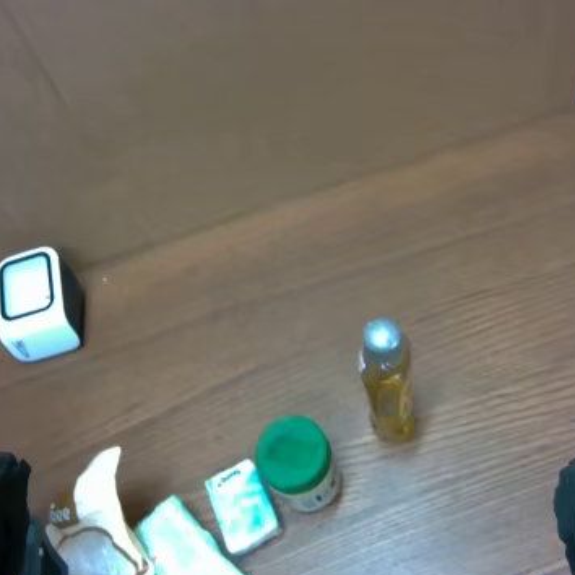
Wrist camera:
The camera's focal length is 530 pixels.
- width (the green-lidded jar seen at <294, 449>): 64mm
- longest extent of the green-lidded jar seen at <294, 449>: 90mm
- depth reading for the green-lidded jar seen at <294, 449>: 466mm
